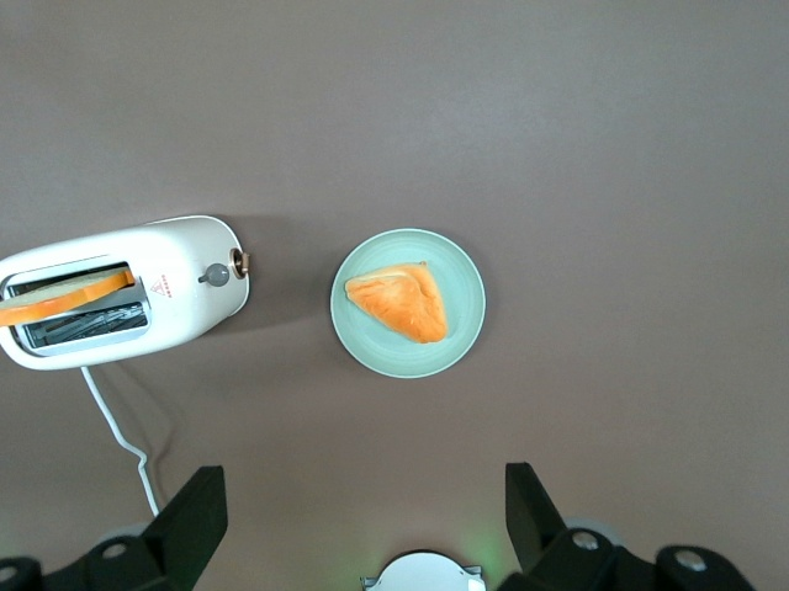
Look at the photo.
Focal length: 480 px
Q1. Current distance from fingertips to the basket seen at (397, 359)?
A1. I don't see the basket anywhere in the frame.

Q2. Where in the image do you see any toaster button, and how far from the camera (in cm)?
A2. (217, 275), 48.9 cm

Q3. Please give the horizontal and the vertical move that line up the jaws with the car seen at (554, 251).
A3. I'd need a view that shows the car, and this one doesn't.

